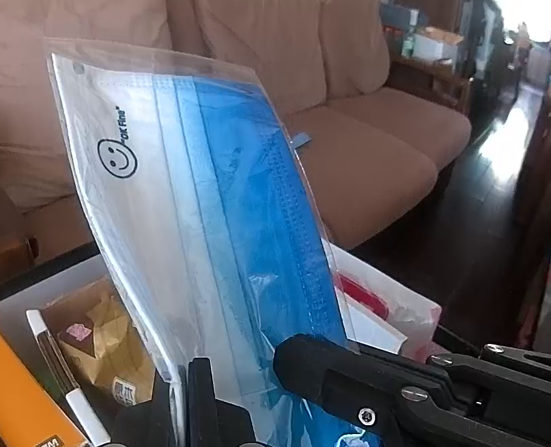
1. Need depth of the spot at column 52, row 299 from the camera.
27.2 centimetres
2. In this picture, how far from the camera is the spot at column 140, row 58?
16.8 centimetres
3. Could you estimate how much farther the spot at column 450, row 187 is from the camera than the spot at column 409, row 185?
98.9 centimetres
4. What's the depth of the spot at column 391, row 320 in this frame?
32.5 centimetres
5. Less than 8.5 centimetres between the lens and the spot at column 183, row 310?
no
